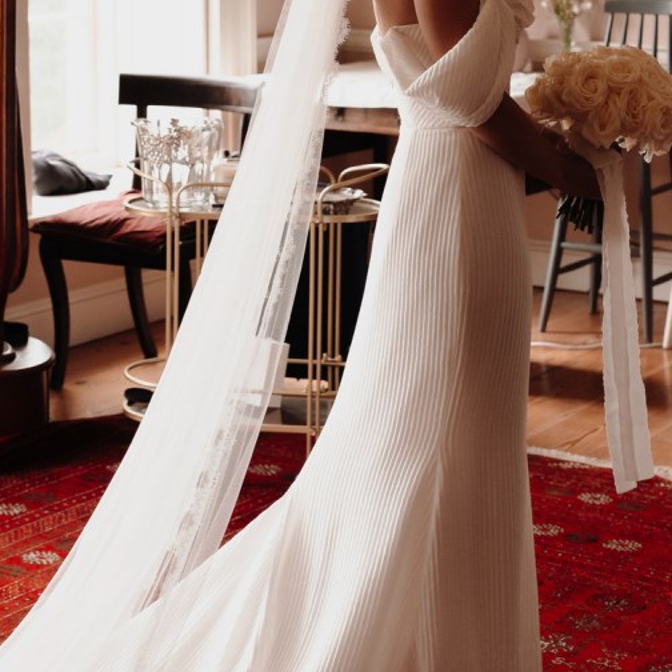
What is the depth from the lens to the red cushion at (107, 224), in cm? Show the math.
Edge pixels: (34, 220), (165, 235)
Actual size across the view ≈ 39.4 cm
Apparent size = sqrt((165 - 34)^2 + (235 - 220)^2) = 132 px
Focal length ≈ 1670 px
Distance = focal length * actual size / apparent size = 1670 * 39.4 / 132 = 498.5 cm
